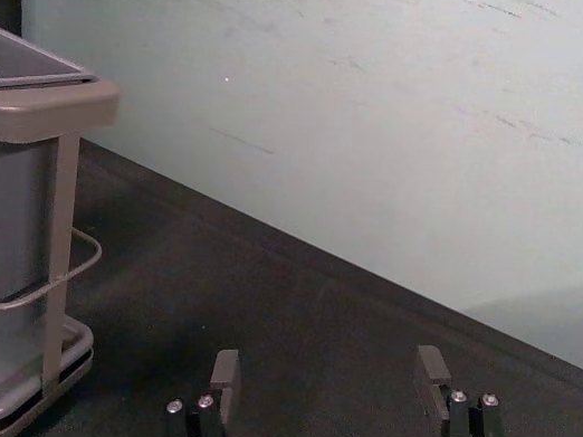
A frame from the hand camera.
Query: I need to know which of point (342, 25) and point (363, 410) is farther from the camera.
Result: Point (342, 25)
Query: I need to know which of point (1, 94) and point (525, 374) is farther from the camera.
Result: Point (525, 374)
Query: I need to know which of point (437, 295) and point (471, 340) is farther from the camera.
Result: Point (437, 295)
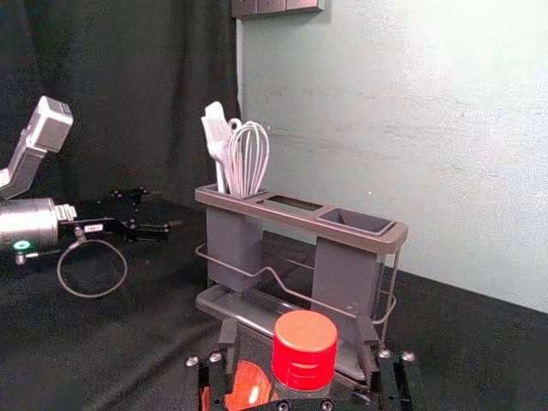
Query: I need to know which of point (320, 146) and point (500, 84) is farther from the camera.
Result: Point (320, 146)
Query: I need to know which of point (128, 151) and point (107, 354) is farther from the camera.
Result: Point (128, 151)
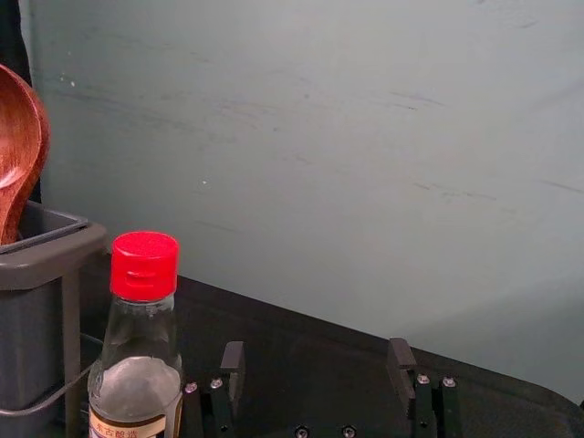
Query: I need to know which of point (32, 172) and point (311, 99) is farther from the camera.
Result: Point (311, 99)
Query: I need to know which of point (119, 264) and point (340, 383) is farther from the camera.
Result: Point (340, 383)
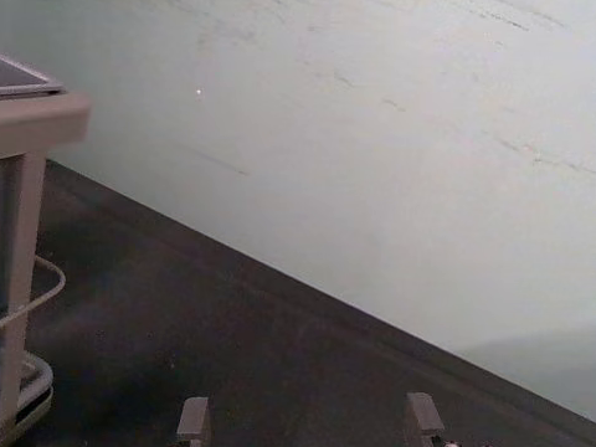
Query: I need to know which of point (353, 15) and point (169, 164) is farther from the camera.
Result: Point (169, 164)
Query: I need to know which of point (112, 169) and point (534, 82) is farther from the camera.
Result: Point (112, 169)
